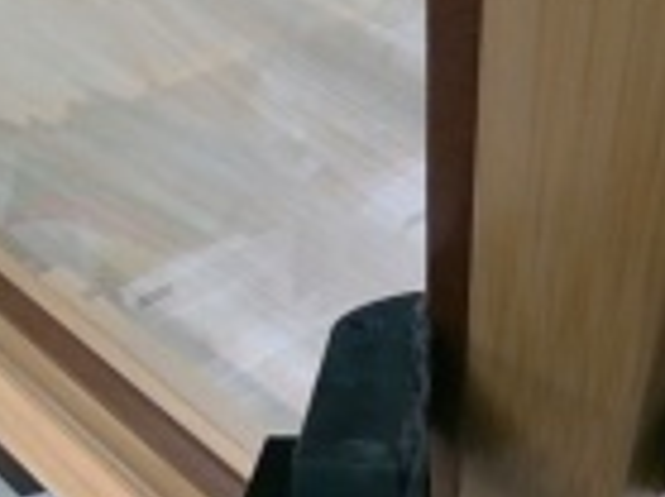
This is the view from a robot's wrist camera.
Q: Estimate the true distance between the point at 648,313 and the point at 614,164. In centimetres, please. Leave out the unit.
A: 1.3
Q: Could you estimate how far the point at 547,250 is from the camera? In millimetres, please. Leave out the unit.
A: 78
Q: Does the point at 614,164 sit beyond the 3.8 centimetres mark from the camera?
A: yes
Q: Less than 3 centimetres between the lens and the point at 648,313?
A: no
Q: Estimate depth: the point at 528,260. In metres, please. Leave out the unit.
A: 0.079
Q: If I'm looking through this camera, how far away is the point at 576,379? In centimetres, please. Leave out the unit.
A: 8.3
